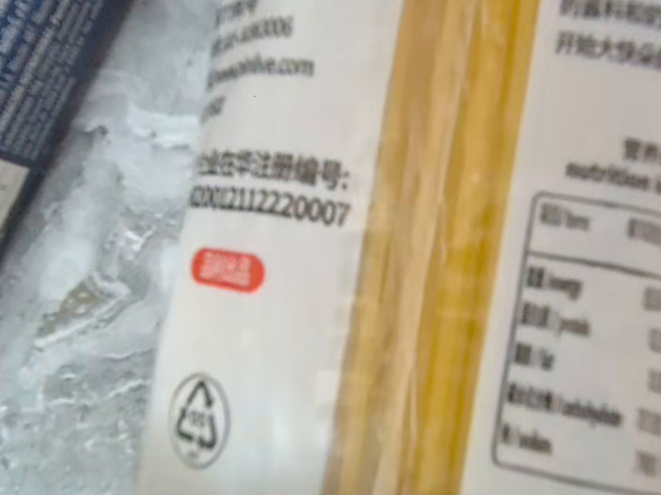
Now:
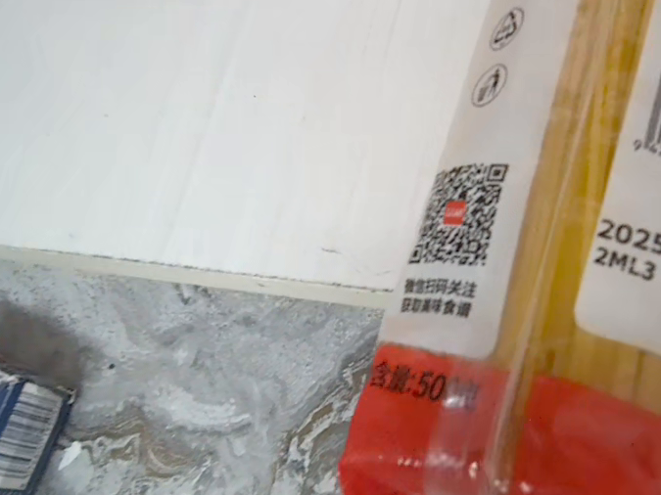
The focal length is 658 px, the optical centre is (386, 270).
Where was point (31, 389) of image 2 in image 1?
out of view
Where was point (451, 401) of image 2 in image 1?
out of view
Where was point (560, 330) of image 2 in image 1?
out of view
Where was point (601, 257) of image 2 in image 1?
out of view
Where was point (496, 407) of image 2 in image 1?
out of view
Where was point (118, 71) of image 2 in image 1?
out of view
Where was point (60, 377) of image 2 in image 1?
out of view
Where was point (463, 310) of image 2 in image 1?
out of view
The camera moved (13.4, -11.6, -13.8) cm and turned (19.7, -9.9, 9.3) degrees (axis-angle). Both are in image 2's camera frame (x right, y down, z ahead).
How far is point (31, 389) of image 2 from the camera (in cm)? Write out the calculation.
In image 1: out of view, so can't triangulate
Depth ≈ 26.6 cm
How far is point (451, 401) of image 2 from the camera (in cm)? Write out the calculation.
In image 1: out of view, so can't triangulate
Depth ≈ 13.3 cm
